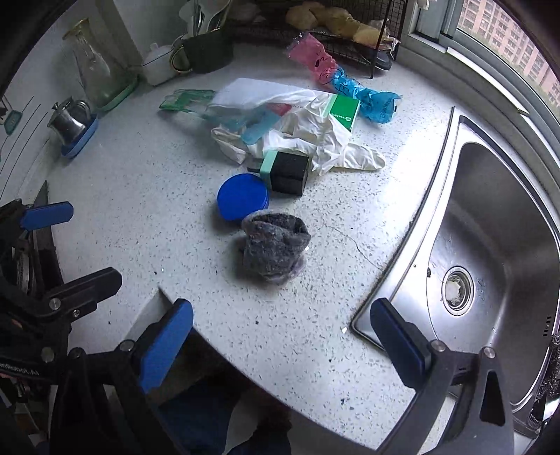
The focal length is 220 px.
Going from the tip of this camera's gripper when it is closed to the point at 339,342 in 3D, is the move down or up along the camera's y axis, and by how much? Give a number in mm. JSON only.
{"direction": "down", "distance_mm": 47}

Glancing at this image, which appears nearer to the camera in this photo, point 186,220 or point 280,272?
point 280,272

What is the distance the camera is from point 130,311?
0.172m

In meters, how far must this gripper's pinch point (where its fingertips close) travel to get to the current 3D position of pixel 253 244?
0.043

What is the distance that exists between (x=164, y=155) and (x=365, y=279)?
26.9cm

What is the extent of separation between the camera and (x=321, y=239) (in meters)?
0.181

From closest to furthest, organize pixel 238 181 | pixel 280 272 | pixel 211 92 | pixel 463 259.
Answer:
pixel 280 272 < pixel 238 181 < pixel 211 92 < pixel 463 259

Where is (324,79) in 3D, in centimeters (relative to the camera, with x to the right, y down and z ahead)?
(6.1, -22.7, 23.8)

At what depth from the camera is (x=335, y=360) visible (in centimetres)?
14.9

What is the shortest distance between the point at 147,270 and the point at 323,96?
0.249 m

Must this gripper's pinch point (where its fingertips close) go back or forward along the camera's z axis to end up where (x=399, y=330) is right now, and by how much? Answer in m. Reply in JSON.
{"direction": "back", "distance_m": 0.055}

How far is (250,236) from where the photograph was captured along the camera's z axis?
0.149 meters

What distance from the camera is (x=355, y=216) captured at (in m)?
0.185

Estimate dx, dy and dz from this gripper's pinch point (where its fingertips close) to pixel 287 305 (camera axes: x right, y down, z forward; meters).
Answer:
(0.004, 0.017, 0.037)

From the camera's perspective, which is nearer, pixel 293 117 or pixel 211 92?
pixel 293 117

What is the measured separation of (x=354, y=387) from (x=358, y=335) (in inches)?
1.87

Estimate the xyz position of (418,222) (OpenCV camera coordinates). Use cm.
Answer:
(13.0, -1.5, 17.4)

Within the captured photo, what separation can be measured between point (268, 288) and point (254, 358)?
6.0 cm

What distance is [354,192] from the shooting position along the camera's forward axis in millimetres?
192

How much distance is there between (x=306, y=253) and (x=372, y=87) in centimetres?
28.4

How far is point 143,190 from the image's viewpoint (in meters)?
0.215

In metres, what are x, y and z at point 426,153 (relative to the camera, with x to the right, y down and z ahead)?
(0.179, -0.106, 0.204)

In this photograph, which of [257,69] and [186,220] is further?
[257,69]

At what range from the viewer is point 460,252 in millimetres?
354

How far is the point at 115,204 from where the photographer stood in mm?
215

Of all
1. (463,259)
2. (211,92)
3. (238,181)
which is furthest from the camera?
(463,259)

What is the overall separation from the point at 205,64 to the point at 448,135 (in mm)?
419
